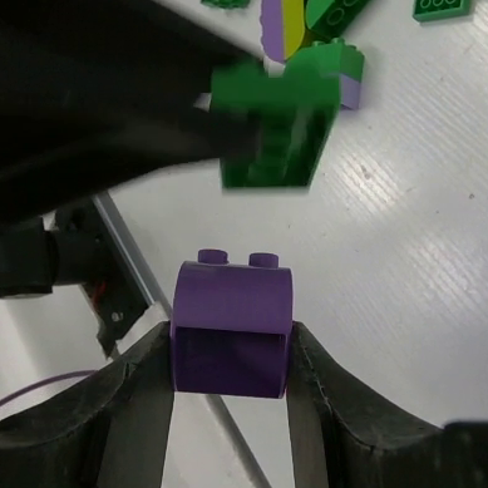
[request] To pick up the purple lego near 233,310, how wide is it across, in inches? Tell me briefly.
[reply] Side to side, the width of the purple lego near 233,310 is about 1.2 in.
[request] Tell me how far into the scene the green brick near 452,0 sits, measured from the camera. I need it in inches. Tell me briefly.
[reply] The green brick near 452,0 sits 11.8 in from the camera.
